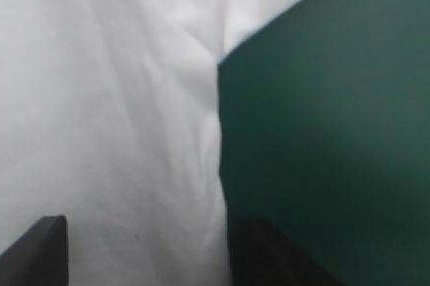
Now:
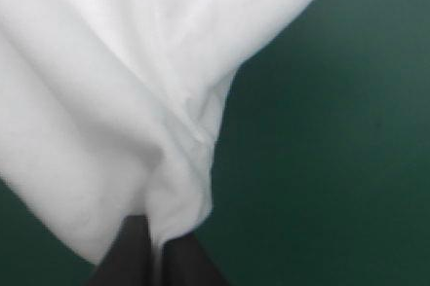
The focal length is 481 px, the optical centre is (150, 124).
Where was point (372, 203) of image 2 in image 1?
out of view
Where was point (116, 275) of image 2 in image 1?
on the gripper
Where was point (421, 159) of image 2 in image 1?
out of view
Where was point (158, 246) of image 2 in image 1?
on the gripper
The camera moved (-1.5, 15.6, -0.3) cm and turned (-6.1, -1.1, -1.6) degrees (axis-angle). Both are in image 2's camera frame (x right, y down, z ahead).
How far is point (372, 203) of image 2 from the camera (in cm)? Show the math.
In image 1: out of view, so can't triangulate
Estimated depth ~ 17.9 cm
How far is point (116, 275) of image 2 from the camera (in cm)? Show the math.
In image 1: it moves with the camera, so can't triangulate
Estimated depth ~ 8.9 cm
